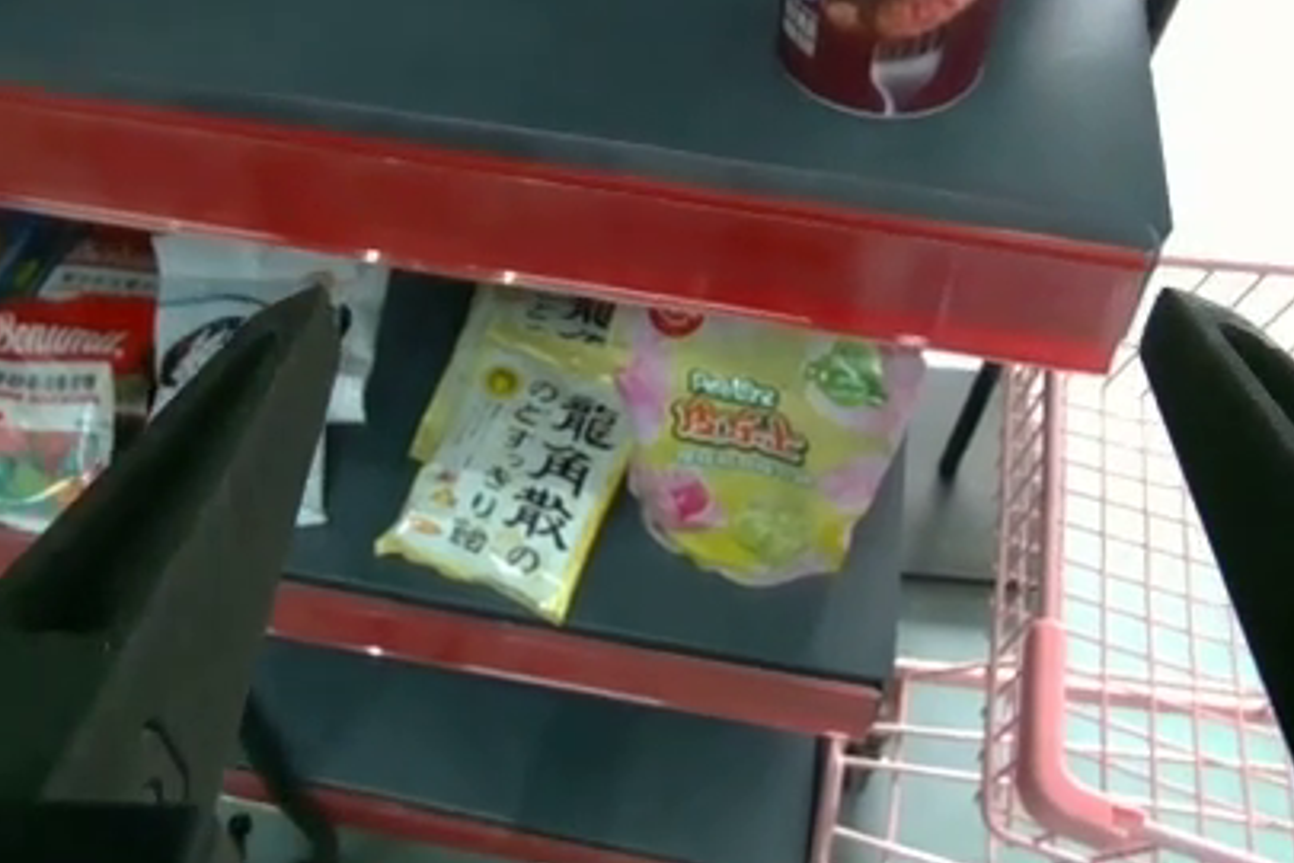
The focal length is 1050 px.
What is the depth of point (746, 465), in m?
0.60
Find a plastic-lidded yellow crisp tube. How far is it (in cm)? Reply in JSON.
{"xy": [519, 477], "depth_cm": 68.6}
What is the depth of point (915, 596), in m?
1.21
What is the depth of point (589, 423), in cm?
70.9
